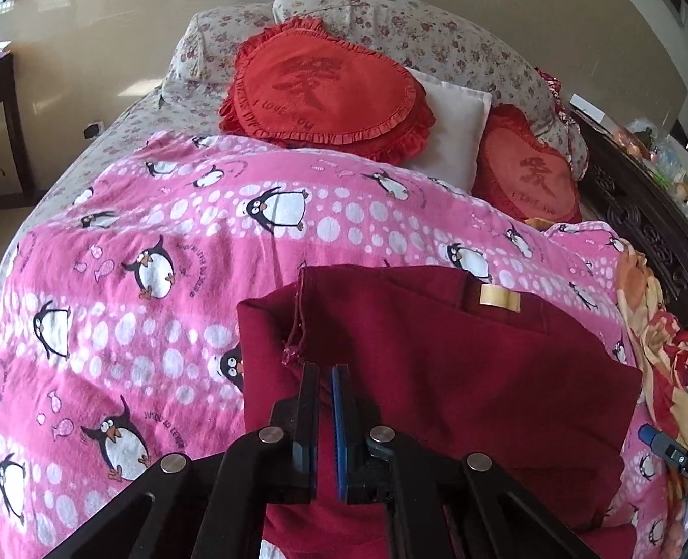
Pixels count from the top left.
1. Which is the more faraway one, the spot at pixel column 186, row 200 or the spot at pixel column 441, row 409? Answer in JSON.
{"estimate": "spot at pixel column 186, row 200"}
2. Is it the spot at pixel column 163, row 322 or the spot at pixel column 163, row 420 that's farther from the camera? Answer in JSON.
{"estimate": "spot at pixel column 163, row 322"}
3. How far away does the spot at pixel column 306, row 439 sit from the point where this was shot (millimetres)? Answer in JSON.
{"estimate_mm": 78}
